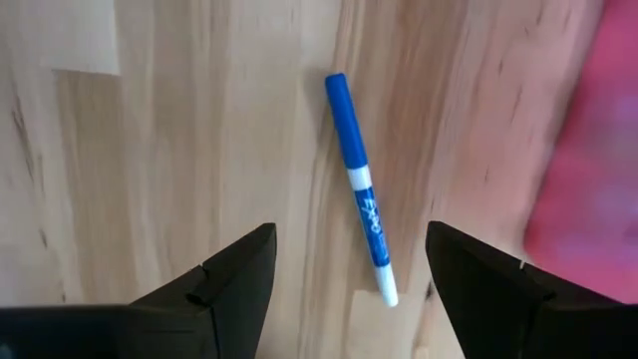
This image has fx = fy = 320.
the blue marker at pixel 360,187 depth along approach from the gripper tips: 5.9 centimetres
